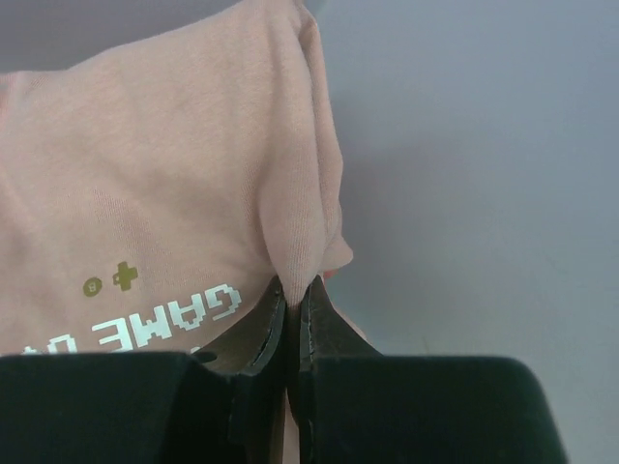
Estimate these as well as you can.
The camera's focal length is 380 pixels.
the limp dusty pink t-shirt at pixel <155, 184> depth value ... 0.154 m.
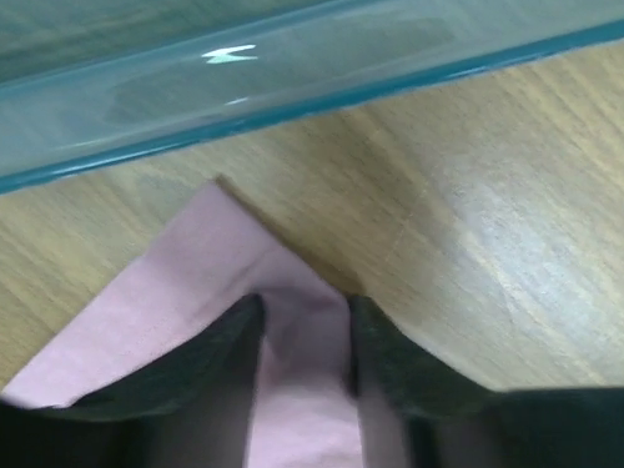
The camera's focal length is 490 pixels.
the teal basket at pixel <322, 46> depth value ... 0.132 m.
